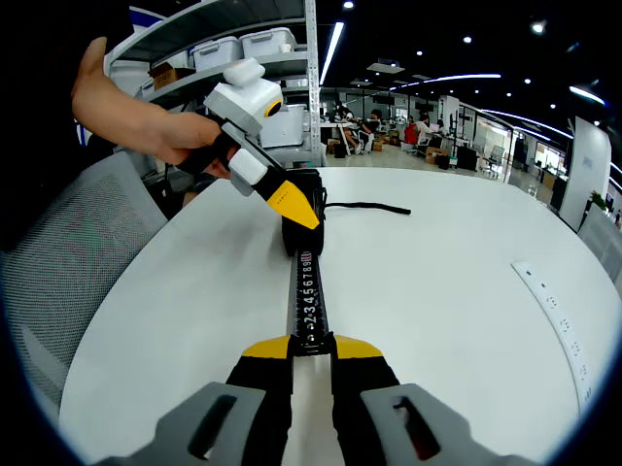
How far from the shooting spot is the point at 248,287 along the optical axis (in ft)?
0.63

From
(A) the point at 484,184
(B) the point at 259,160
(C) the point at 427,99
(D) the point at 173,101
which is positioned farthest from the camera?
(C) the point at 427,99

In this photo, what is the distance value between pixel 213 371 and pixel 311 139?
1.01m

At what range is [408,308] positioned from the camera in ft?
0.53

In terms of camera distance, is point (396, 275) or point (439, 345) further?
point (396, 275)

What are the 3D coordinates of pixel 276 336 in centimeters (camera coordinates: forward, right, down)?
(14.8, -3.0, 7.6)

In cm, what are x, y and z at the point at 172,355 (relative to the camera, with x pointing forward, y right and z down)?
(12.2, -12.0, 9.8)

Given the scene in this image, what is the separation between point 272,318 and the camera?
0.531ft

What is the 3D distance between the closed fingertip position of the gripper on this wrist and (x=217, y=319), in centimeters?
9.7

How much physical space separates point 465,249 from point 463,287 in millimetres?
78

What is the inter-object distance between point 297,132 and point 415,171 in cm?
79.2

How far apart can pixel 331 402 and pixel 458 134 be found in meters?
6.13

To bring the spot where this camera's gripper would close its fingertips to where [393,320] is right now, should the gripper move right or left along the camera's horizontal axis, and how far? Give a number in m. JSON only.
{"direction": "right", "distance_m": 0.061}

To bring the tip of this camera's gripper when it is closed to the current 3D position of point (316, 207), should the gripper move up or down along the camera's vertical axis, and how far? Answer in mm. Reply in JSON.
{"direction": "up", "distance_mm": 95}

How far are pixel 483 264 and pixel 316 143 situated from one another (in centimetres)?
92.3

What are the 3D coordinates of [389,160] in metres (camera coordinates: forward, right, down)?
(3.625, 1.459, -1.555)

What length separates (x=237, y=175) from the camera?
18.5 centimetres

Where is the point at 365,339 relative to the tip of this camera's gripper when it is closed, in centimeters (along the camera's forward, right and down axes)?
(1.7, 3.6, 1.5)

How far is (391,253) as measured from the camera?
22.7 cm

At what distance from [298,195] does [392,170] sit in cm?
44.0

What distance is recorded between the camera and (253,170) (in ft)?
0.58

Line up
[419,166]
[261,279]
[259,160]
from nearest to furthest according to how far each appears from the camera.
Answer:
[259,160], [261,279], [419,166]

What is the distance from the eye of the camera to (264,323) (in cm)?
15.8

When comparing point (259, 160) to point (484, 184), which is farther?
point (484, 184)

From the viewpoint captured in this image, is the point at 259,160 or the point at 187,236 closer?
the point at 259,160

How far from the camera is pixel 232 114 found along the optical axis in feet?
0.57

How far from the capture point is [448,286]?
0.18m
